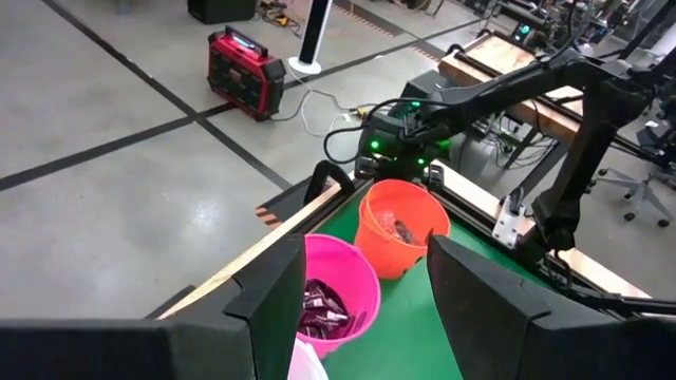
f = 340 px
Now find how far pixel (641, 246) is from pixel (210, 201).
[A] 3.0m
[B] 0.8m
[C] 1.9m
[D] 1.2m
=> [A] 3.0m
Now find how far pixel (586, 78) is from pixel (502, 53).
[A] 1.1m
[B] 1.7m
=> [B] 1.7m
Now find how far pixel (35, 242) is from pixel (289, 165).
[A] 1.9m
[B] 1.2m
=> [B] 1.2m
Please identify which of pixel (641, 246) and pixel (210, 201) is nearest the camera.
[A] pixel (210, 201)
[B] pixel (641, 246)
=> [A] pixel (210, 201)
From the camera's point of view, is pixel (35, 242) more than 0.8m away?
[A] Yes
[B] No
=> [A] Yes
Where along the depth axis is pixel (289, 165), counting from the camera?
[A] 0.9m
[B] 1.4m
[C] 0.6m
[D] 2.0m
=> [D] 2.0m
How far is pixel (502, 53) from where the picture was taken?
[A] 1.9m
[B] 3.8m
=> [A] 1.9m
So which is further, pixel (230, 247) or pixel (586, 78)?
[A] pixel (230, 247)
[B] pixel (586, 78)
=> [A] pixel (230, 247)
